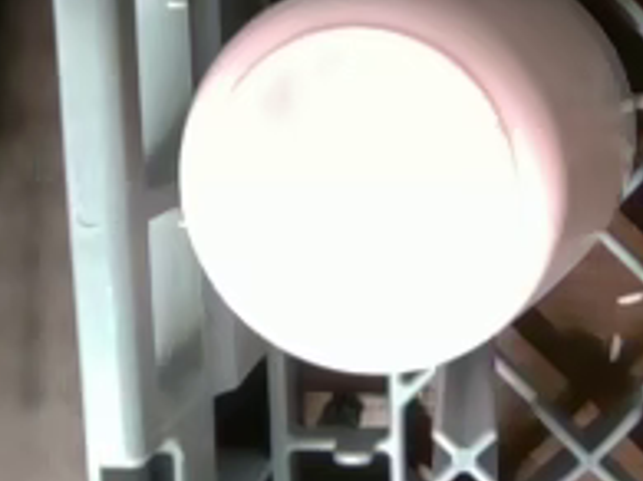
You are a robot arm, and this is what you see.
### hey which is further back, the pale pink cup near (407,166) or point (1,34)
It would be point (1,34).

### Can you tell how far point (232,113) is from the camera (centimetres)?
It's about 15.3 cm away.

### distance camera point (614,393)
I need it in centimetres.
It's roughly 25.4 cm from the lens.

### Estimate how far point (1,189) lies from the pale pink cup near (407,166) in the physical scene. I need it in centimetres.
Estimated: 15.1 cm.

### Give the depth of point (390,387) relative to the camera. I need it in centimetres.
Roughly 24.8 cm from the viewpoint.

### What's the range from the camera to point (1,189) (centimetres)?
The depth is 26.6 cm.

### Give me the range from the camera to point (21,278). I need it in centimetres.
It's about 26.8 cm away.

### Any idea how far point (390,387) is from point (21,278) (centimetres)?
Approximately 9.6 cm.

